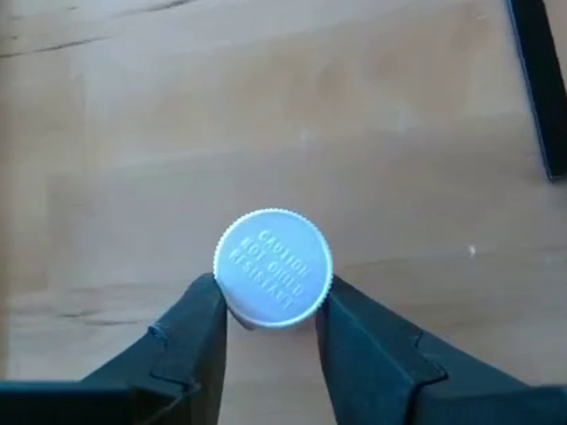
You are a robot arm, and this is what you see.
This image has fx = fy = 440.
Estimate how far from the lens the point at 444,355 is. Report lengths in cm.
The point at 444,355 sits about 6.9 cm away.
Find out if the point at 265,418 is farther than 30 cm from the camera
no
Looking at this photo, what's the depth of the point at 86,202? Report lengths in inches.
Maybe 7.3 in.
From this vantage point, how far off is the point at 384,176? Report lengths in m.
Around 0.173 m.
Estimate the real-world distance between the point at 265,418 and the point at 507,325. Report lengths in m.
It's about 0.091 m.
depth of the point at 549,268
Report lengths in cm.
16.1 cm or so.
